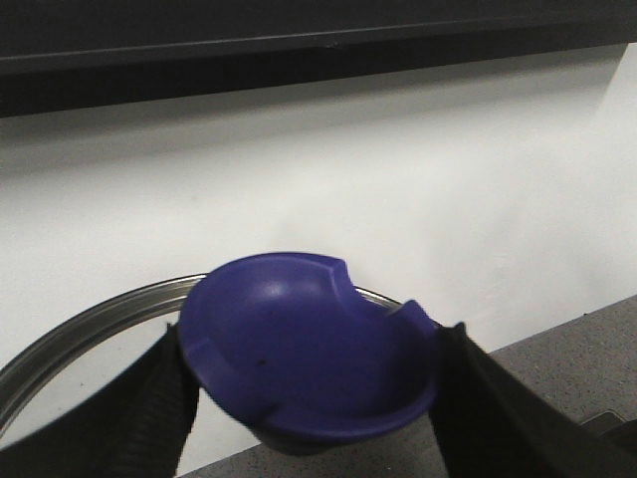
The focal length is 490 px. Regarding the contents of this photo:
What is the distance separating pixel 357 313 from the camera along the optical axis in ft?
0.417

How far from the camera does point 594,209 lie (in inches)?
18.54

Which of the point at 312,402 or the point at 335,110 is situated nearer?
the point at 312,402

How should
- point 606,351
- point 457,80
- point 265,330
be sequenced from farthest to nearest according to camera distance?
point 606,351
point 457,80
point 265,330

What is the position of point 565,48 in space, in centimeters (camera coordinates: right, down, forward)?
(14.6, -10.1, 29.4)

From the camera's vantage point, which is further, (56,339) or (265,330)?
(56,339)

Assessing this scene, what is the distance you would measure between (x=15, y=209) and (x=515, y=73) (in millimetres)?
334

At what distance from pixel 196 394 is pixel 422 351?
50mm

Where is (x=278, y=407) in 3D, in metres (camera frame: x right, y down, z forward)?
(-0.008, 0.035, 0.092)

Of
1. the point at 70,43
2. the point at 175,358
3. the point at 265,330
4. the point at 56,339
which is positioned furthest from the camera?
the point at 70,43

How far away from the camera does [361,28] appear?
23.0 centimetres

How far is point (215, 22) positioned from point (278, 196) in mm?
130

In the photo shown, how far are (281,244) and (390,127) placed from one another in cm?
10.9

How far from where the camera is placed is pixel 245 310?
0.122 metres

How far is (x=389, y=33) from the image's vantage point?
0.235 metres

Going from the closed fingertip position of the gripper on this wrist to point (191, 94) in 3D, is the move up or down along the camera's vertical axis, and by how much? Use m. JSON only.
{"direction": "up", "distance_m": 0.087}

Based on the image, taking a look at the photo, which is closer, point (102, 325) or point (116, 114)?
point (102, 325)

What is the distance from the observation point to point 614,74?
407 mm

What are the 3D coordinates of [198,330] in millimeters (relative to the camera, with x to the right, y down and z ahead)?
(-26, 24, 105)

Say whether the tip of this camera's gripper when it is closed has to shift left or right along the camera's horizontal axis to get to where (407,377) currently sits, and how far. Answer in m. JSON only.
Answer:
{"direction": "right", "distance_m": 0.020}

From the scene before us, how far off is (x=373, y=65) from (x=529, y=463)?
0.206m

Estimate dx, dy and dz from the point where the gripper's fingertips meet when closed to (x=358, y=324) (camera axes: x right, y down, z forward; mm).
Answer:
(10, -6, 8)

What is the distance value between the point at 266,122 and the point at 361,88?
0.067 m

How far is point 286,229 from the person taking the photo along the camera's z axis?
332 millimetres

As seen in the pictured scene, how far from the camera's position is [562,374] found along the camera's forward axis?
0.463 meters

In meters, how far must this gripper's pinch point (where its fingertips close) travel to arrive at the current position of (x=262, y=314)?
0.018

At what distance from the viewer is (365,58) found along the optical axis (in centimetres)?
23.8
